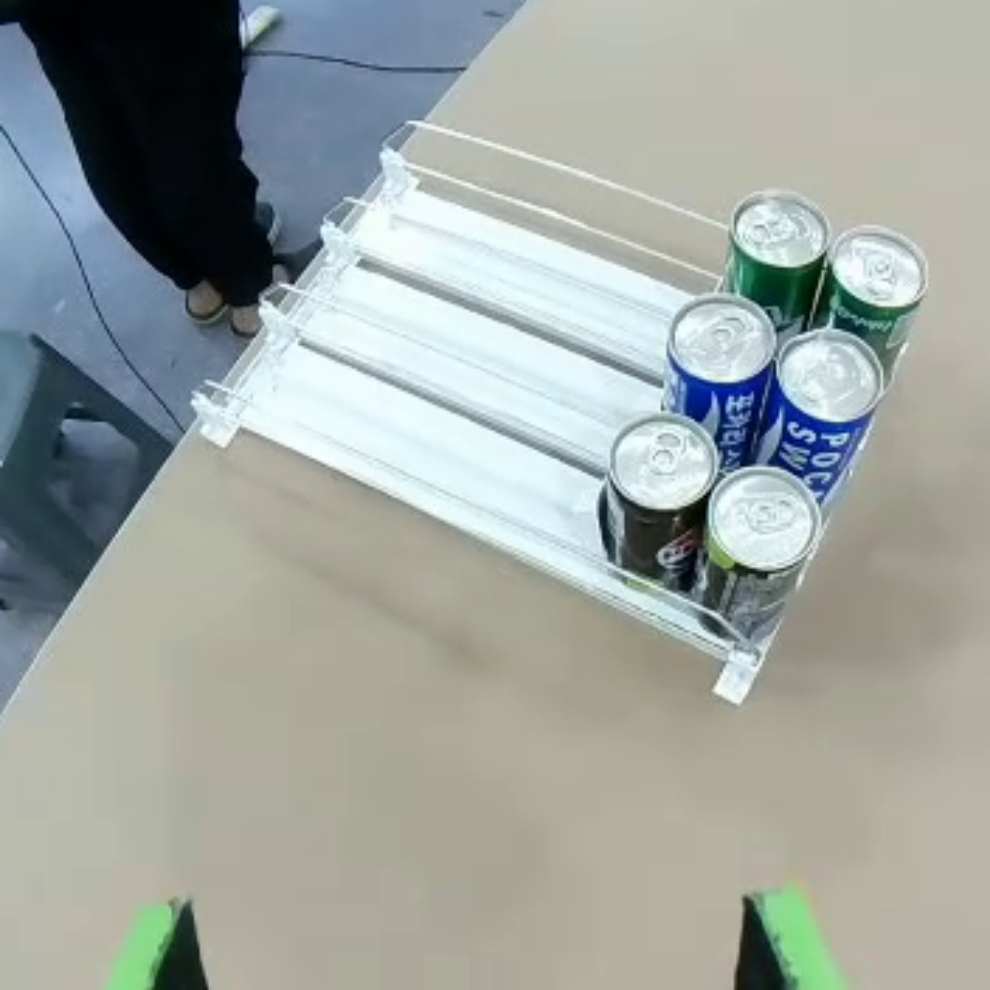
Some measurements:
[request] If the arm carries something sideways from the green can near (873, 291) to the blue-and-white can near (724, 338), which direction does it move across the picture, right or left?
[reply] left
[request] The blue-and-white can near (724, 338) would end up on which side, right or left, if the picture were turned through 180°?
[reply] left
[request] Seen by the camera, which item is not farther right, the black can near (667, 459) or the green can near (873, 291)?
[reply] the black can
